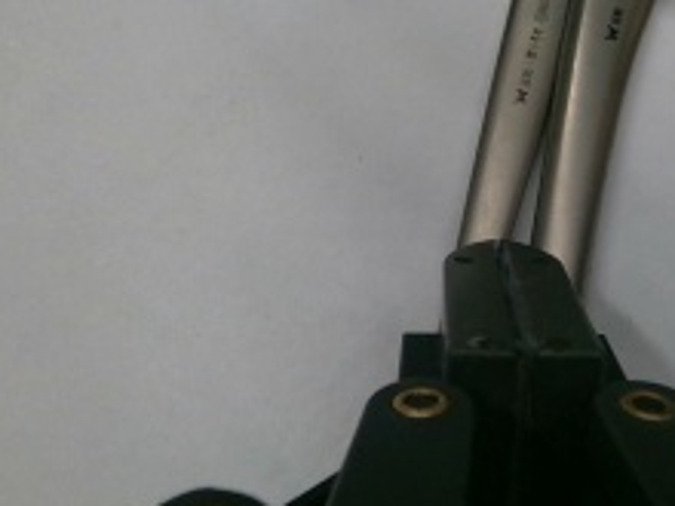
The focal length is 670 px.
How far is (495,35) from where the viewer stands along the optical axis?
0.13 metres

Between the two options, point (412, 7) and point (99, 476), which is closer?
point (99, 476)

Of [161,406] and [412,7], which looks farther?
[412,7]

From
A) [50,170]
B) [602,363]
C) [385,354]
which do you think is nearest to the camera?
[602,363]

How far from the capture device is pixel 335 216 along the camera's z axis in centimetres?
12.5

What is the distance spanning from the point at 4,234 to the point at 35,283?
0.01m

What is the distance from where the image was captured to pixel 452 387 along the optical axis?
7.0cm

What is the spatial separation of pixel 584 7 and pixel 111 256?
0.338 ft

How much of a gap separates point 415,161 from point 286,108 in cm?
2.8

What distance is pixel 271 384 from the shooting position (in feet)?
0.38

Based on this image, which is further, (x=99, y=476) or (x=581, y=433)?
(x=99, y=476)

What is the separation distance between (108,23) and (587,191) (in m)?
0.10

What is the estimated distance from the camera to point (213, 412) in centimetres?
11.6

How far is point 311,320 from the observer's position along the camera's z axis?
11.8cm

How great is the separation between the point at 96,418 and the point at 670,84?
122mm

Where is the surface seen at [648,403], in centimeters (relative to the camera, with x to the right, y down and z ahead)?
(3.3, 1.6, 6.7)

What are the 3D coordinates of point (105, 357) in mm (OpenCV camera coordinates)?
(-39, 18, 122)

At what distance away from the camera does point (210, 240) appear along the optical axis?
0.415 feet

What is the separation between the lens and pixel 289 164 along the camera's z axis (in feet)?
0.42

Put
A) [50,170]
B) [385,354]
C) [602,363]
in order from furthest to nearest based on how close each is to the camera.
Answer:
[50,170] → [385,354] → [602,363]

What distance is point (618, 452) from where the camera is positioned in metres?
0.06

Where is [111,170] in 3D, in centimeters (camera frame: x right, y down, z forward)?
(-4.3, -1.6, 13.5)

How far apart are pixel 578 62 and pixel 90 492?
0.377ft
